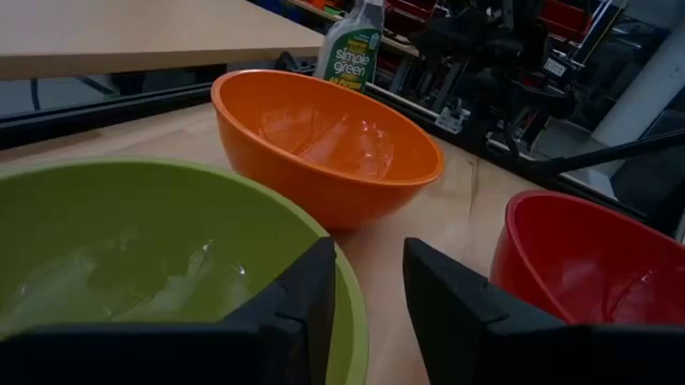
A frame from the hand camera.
To be in line with the orange bowl near [315, 139], the fingertips should slide 48 mm to the left.
In the gripper's forward direction, the gap from the tips to the orange bowl near [315, 139] measures 320 mm.
Along the gripper's pointing direction, the lime green bowl near [143, 240] lies ahead of the fingertips by 92 mm.
